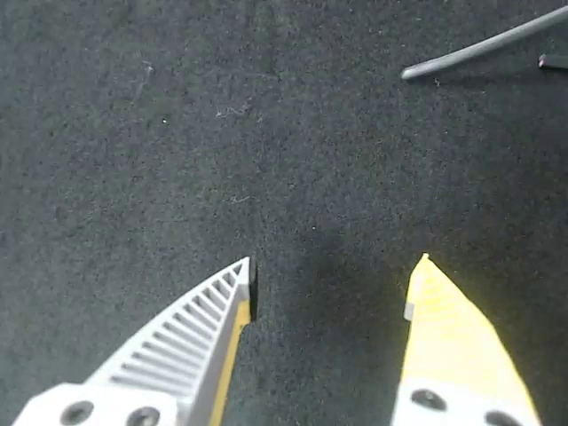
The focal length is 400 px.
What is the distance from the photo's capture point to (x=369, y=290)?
0.155 metres

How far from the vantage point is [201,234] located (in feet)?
0.532

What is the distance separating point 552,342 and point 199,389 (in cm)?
13.6

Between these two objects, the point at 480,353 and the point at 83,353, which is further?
the point at 83,353

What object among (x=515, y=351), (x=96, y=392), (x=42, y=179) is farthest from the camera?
(x=42, y=179)

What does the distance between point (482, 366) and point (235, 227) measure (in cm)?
10.0

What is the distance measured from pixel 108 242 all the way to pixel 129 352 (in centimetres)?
8.4

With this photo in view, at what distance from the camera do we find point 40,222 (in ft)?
0.551

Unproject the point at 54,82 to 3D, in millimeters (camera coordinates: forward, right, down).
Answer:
(174, -94, -54)

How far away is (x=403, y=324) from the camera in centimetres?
15.3

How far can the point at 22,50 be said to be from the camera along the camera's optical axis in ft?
0.578

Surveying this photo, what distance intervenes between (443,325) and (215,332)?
55mm

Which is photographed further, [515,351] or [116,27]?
[116,27]

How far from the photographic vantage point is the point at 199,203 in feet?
0.537

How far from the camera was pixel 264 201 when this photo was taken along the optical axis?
0.162 meters

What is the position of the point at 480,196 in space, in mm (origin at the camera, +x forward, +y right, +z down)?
(155, 79, -5)

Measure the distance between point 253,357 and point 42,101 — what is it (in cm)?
13.9

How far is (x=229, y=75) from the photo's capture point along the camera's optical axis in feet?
0.551

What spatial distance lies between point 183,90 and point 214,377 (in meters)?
0.120

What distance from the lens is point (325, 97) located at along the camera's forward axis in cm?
16.4

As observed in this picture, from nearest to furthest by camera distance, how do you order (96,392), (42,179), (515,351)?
(96,392) → (515,351) → (42,179)

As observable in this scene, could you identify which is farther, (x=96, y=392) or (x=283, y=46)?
(x=283, y=46)

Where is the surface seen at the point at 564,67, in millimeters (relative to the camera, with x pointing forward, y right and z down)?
(157, 113, -55)
